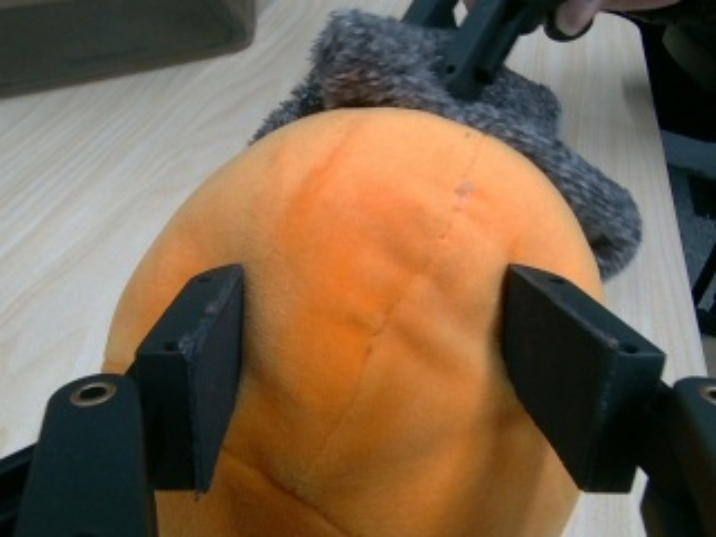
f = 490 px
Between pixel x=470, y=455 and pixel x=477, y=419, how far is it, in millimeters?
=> 6 millimeters
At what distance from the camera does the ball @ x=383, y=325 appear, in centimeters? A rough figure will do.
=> 9 centimeters
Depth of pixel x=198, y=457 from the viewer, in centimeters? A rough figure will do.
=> 7 centimeters
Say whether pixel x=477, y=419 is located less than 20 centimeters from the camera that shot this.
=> yes
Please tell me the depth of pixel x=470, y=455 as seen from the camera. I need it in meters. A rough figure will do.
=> 0.09 meters
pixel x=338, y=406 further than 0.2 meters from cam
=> no
